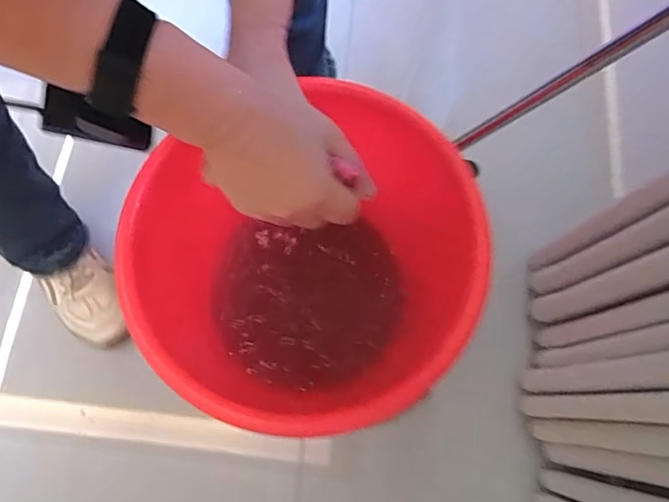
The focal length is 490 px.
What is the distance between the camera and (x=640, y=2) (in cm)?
114.1

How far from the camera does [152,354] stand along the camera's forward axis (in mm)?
432

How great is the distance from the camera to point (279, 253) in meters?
0.703

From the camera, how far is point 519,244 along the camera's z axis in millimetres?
814

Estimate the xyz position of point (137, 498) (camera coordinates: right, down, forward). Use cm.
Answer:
(-37.7, 47.2, 92.0)

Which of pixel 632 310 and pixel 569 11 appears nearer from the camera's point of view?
pixel 632 310

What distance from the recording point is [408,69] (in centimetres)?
119.8

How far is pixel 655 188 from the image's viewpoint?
1.748ft

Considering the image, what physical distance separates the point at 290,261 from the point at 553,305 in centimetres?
36.6

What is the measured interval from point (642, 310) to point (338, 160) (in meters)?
0.370

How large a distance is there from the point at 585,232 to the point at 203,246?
1.625 ft

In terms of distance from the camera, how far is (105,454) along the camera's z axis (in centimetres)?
101.3

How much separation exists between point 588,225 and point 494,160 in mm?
387

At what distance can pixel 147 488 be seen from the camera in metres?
0.926

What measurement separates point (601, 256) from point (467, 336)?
251 mm

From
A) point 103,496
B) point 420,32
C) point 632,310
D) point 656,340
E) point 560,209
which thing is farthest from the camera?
point 420,32

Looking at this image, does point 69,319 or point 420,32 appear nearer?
point 69,319

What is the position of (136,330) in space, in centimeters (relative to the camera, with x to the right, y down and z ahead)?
(-18.0, 7.2, 43.7)

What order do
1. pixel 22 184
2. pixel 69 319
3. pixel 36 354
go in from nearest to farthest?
pixel 22 184 < pixel 69 319 < pixel 36 354

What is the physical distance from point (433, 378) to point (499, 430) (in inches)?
15.76

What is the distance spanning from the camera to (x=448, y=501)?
2.701 ft

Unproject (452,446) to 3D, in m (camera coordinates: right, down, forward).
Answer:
(0.200, 0.334, 0.851)

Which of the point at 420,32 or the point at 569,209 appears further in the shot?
the point at 420,32
